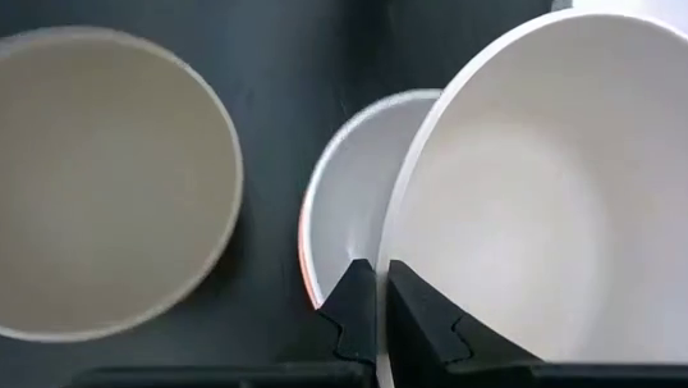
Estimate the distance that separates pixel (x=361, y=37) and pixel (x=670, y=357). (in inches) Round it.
About 11 in, straight-line.
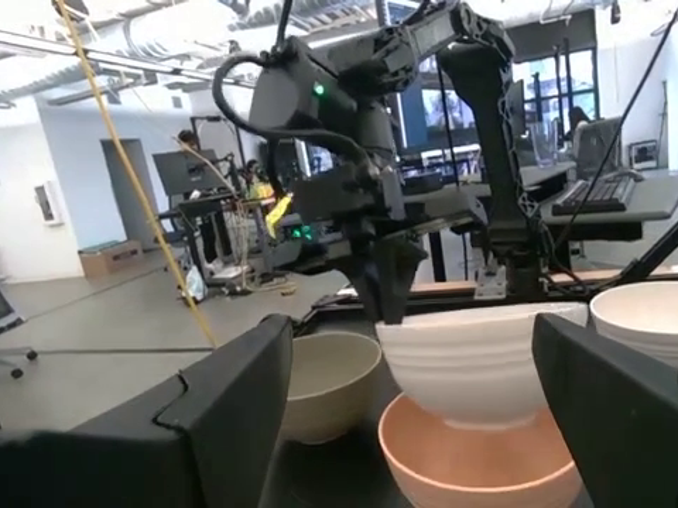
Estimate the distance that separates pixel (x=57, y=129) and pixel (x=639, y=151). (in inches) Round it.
About 272 in, straight-line.
